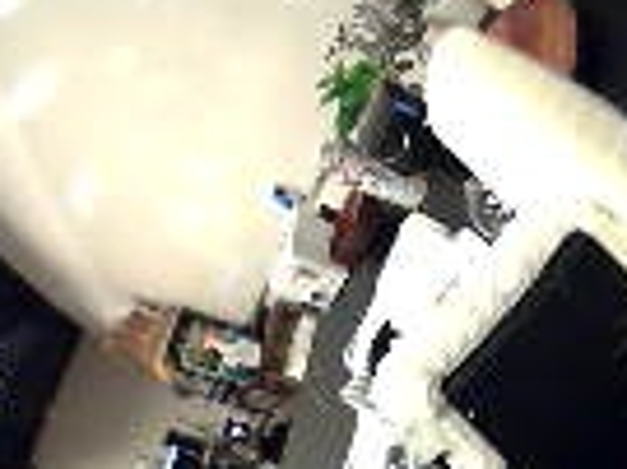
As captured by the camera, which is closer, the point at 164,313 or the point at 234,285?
the point at 234,285

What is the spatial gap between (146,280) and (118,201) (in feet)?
2.946

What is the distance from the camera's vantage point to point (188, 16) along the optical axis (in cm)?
72.8

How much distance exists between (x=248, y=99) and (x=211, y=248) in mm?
875

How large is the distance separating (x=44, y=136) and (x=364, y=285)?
1.386m

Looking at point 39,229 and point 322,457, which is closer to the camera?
point 322,457

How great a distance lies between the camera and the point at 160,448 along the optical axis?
4662 mm

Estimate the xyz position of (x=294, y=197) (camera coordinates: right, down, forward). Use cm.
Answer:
(-4.5, -9.2, 87.4)

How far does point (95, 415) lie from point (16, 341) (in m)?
1.868

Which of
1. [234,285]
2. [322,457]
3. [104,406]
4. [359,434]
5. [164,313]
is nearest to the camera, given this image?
[359,434]

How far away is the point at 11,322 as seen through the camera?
11.828 ft

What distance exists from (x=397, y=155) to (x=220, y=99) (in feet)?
2.978

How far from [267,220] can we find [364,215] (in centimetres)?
71.9

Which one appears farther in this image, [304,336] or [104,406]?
[104,406]

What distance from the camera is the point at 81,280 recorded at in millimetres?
2837

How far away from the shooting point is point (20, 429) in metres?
3.823

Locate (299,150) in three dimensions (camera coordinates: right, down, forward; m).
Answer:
(-0.039, -0.253, 1.050)

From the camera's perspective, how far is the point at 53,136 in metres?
1.171

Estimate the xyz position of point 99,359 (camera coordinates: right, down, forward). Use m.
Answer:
(-3.694, 2.246, 5.312)

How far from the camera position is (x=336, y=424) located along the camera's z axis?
2.105 feet

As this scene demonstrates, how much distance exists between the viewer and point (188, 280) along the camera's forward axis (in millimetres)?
2001

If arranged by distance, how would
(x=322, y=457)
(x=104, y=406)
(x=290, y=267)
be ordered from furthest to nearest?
(x=104, y=406)
(x=290, y=267)
(x=322, y=457)

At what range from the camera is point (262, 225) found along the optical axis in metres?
1.393
